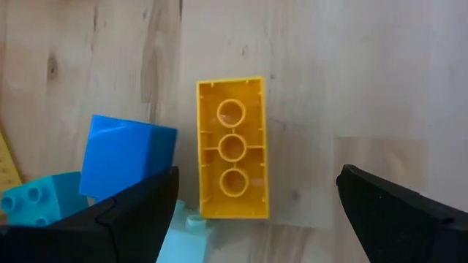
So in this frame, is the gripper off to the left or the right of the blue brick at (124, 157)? right
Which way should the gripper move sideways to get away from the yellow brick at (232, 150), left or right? right
